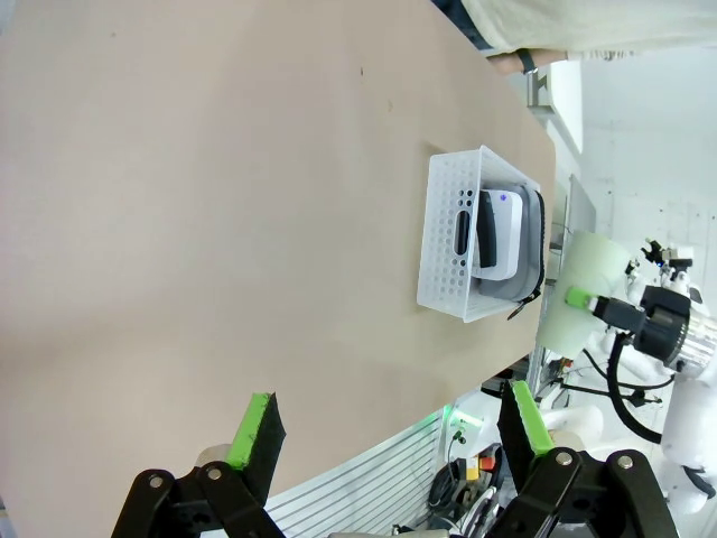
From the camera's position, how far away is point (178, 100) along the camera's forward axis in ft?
0.779

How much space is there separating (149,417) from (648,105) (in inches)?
154.98

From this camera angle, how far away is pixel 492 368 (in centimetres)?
82.8

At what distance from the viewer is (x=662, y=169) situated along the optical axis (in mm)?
2936

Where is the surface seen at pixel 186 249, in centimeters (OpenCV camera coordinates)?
(-12.7, -2.9, 26.5)

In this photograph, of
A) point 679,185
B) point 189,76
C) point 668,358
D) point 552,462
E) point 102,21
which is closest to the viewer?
point 552,462

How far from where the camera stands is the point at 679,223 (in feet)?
9.661

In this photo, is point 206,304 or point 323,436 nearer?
point 206,304

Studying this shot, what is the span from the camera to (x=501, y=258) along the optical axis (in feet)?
1.997

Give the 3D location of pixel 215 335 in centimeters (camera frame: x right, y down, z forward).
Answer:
(-11.6, 3.5, 29.5)

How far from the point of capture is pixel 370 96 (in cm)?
39.1

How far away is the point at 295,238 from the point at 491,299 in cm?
39.4

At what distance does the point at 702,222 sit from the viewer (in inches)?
110.40

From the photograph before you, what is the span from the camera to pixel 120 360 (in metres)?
0.235

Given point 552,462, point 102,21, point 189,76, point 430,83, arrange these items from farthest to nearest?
point 430,83
point 189,76
point 102,21
point 552,462

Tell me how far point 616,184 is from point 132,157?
4038 mm

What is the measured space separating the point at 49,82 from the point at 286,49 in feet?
0.646

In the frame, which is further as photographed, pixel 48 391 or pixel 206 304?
pixel 206 304

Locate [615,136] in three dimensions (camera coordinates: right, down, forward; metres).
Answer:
(2.346, -1.448, 3.128)

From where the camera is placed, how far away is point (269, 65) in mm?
289

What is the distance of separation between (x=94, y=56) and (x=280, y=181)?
180 mm

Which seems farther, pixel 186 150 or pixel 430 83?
pixel 430 83

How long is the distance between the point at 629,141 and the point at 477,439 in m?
3.475
